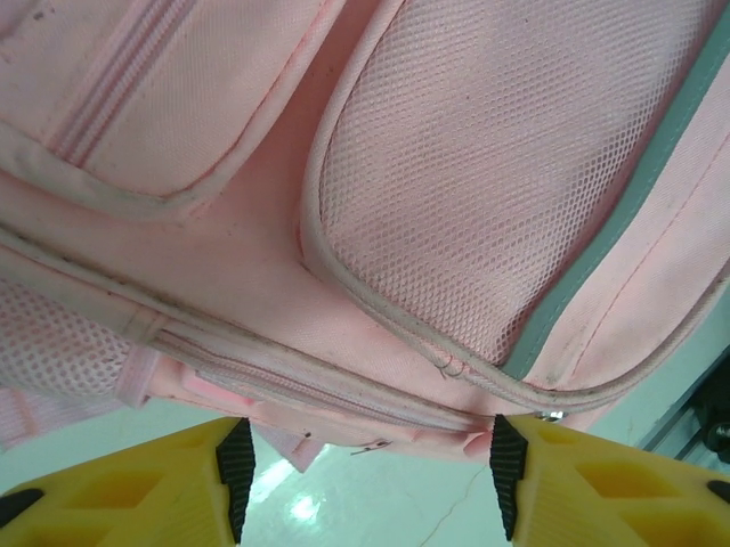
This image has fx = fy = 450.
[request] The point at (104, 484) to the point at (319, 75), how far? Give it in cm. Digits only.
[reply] 10.1
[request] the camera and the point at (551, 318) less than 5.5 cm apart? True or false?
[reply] False.
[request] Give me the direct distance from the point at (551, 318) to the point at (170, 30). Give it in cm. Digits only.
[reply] 12.5
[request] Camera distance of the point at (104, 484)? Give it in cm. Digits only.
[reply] 6.7
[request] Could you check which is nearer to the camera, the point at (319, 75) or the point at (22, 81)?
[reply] point at (22, 81)
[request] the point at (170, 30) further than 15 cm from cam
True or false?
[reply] False.
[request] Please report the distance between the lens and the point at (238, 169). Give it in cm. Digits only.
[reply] 11.3
